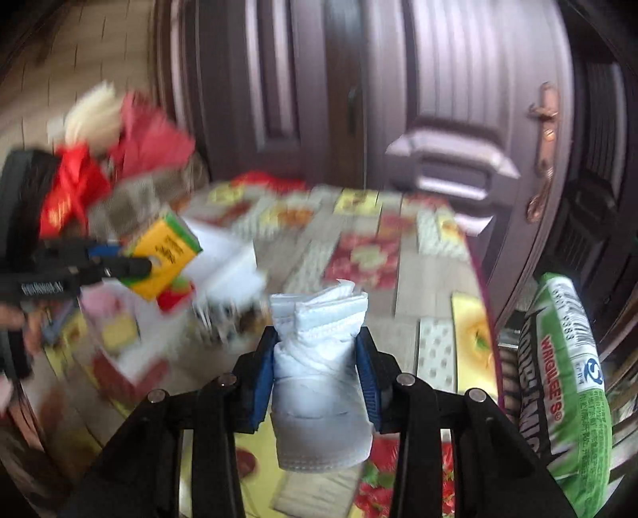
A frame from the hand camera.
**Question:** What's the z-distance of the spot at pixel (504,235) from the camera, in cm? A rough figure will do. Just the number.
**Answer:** 76

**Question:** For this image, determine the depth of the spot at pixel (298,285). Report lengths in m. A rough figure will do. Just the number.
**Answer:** 0.39

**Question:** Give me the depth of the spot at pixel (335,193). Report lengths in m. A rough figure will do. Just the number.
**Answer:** 0.68

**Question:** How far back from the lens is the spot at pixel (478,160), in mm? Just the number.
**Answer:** 656

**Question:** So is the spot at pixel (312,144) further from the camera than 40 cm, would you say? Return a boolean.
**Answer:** True

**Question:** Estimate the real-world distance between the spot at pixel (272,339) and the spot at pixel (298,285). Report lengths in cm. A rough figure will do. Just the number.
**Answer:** 29

